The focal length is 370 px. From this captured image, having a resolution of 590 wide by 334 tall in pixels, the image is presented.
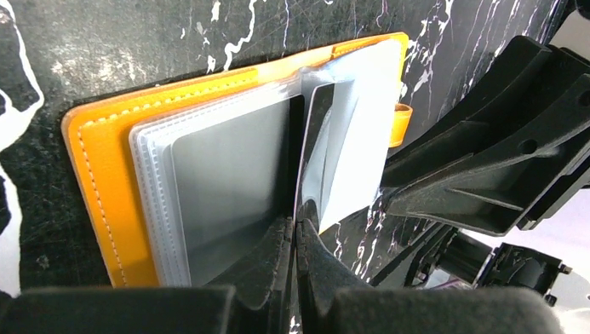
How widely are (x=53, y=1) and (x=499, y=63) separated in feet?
0.725

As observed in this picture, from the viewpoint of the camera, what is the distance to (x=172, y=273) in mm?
122

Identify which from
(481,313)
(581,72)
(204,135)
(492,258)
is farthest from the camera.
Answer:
(492,258)

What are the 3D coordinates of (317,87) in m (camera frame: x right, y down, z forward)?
(0.008, -0.029, 0.138)

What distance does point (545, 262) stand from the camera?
0.443 metres

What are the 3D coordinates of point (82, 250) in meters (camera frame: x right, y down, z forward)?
(-0.060, 0.023, 0.102)

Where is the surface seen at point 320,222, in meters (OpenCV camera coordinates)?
(0.013, 0.028, 0.181)

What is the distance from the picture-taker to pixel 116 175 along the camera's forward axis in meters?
0.096

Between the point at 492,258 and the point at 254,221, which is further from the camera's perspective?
the point at 492,258

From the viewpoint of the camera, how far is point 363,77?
164mm

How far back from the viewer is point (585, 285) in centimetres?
41.7

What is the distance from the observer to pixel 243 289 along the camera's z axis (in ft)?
0.253

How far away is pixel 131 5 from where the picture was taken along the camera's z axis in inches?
3.42

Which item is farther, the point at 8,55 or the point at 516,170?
the point at 516,170

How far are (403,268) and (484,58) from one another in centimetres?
24.9

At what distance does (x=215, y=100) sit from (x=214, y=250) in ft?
0.182

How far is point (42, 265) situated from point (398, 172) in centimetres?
18.7

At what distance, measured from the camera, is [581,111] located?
0.582ft

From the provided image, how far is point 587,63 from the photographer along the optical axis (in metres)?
0.197

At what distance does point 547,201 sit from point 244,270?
0.674 ft

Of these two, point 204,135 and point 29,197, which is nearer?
point 29,197

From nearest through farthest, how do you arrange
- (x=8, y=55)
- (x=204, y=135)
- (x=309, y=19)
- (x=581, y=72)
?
1. (x=8, y=55)
2. (x=204, y=135)
3. (x=309, y=19)
4. (x=581, y=72)

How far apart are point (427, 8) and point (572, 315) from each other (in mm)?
409
